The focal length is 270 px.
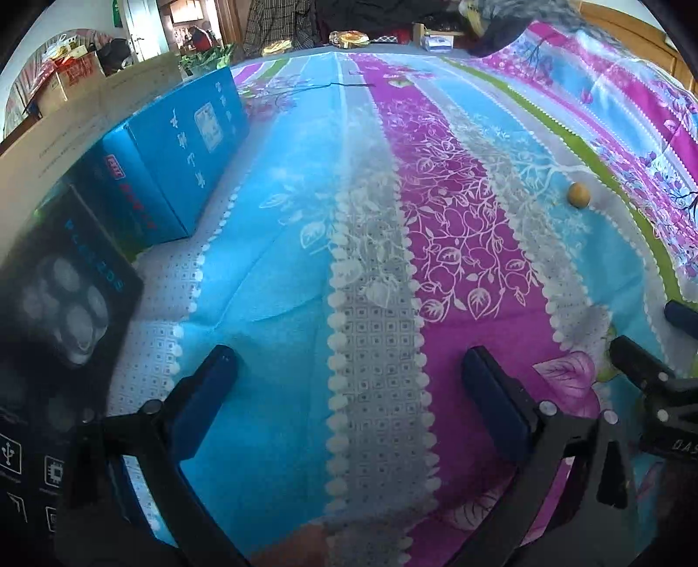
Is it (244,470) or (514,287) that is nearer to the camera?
(244,470)

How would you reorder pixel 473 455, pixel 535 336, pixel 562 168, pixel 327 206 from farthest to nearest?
pixel 562 168 → pixel 327 206 → pixel 535 336 → pixel 473 455

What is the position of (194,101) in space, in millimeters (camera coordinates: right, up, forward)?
(-107, 126, 138)

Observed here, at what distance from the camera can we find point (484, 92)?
317 mm

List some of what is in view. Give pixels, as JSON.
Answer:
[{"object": "fruit", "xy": [578, 195]}]

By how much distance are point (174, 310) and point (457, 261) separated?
0.480ft

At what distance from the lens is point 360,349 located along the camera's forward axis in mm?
104

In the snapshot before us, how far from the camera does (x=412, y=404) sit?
9.0 centimetres

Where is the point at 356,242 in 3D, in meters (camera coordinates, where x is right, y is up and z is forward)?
(0.006, 0.018, 0.138)

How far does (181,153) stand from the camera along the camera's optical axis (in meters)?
0.13

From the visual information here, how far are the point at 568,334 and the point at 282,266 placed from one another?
151mm

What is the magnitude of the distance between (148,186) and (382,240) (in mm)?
134

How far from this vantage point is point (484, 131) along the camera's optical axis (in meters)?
0.23

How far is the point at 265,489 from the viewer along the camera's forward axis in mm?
71

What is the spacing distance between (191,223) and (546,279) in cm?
21.6

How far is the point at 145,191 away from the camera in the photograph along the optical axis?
113 mm

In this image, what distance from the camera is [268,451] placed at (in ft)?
0.26

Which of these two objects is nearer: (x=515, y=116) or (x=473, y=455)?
(x=473, y=455)
